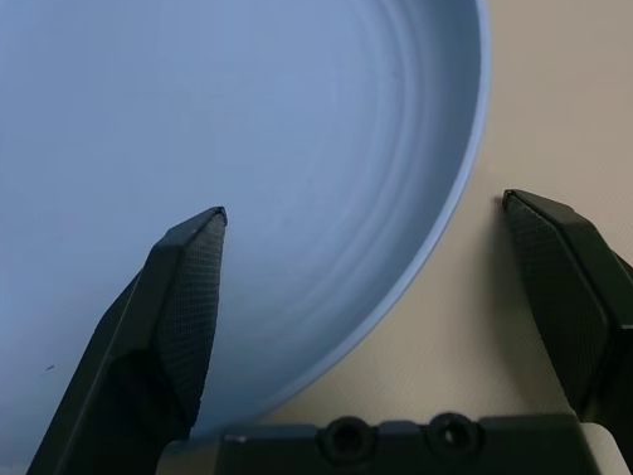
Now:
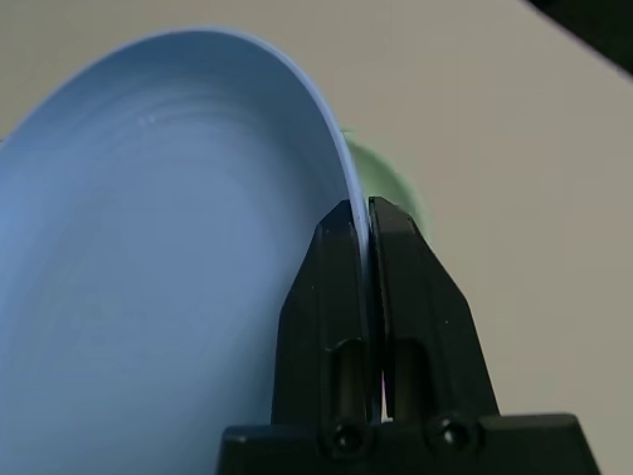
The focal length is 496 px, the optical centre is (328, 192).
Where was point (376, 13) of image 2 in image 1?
out of view
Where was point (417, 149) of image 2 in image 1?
out of view
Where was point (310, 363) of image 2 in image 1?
on the gripper
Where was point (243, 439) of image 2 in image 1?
on the gripper
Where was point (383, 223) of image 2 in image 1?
on the gripper
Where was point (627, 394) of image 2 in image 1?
out of view
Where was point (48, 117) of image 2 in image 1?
out of view
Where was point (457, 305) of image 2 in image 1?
on the gripper
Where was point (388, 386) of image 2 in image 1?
on the gripper
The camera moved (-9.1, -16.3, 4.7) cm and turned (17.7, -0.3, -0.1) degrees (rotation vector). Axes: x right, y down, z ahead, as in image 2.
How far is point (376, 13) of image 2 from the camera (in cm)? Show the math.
In image 1: out of view, so can't triangulate
Depth ≈ 38.7 cm
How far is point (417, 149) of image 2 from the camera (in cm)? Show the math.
In image 1: out of view, so can't triangulate
Depth ≈ 28.6 cm
